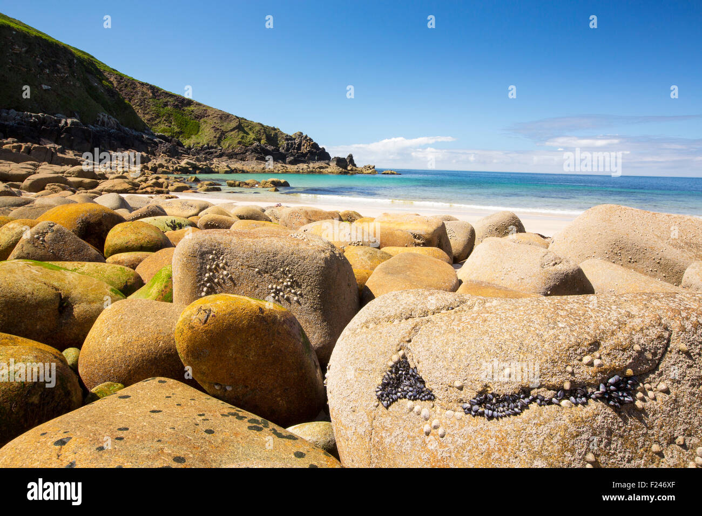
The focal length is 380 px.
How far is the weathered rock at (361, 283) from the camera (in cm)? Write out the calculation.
Edges: (353, 268), (360, 297)
Real size ≈ 36.3 cm
Size in pixels = √((360 - 353)² + (297 - 268)²) = 30 px
Depth = focal length × real size / size in pixels = 380 × 36.3 / 30 = 459.8 cm
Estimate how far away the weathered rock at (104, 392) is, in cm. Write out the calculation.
Edges: (85, 401), (124, 385)
Real size ≈ 29.0 cm
Size in pixels = √((124 - 85)² + (401 - 385)²) = 42 px
Depth = focal length × real size / size in pixels = 380 × 29.0 / 42 = 262.4 cm
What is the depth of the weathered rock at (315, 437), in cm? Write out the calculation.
Edges: (286, 428), (339, 458)
Real size ≈ 38.3 cm
Size in pixels = √((339 - 286)² + (458 - 428)²) = 61 px
Depth = focal length × real size / size in pixels = 380 × 38.3 / 61 = 238.6 cm
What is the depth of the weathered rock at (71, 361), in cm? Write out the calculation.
Edges: (75, 347), (75, 373)
Real size ≈ 20.5 cm
Size in pixels = 373 - 347 = 26 px
Depth = focal length × real size / size in pixels = 380 × 20.5 / 26 = 299.6 cm
